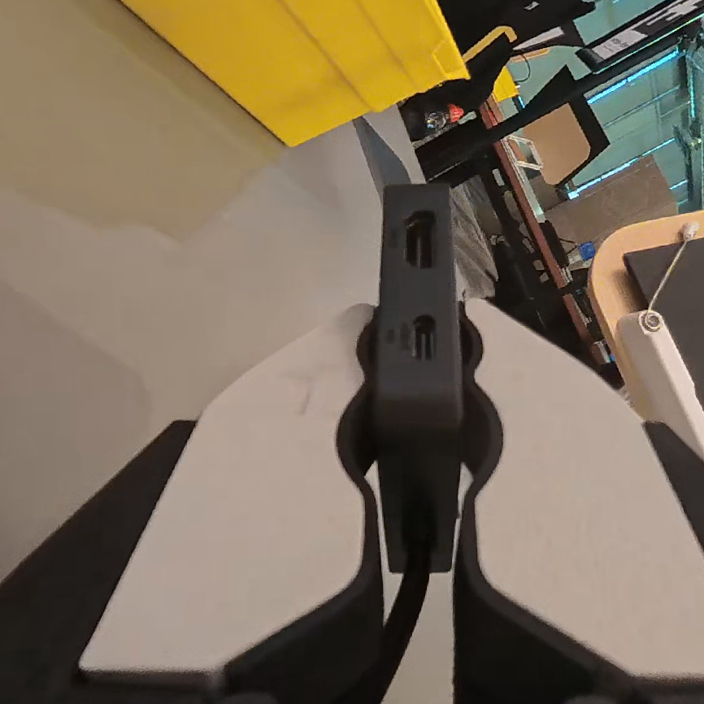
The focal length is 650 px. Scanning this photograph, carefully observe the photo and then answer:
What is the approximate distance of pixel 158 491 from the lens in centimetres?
8.5

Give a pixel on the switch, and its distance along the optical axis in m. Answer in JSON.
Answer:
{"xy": [418, 316], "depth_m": 0.104}

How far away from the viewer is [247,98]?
0.325 m

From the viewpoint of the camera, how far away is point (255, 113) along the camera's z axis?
33.5 centimetres

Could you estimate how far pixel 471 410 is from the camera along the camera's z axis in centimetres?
9.9

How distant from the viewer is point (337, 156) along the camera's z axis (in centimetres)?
44.3

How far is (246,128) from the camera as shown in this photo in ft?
1.068

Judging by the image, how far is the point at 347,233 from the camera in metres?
0.393

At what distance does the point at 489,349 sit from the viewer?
10.9 cm
